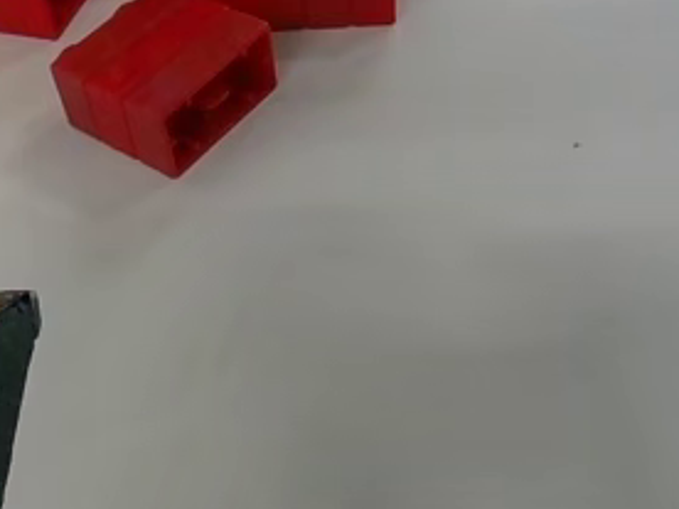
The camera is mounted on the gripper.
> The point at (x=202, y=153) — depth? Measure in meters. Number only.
0.174
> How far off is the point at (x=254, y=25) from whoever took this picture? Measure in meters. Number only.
0.174
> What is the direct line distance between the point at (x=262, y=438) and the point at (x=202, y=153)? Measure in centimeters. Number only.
6.1
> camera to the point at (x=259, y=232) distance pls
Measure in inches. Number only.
6.2
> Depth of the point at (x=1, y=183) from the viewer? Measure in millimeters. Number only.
173
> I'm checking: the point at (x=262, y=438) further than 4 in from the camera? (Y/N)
Y.
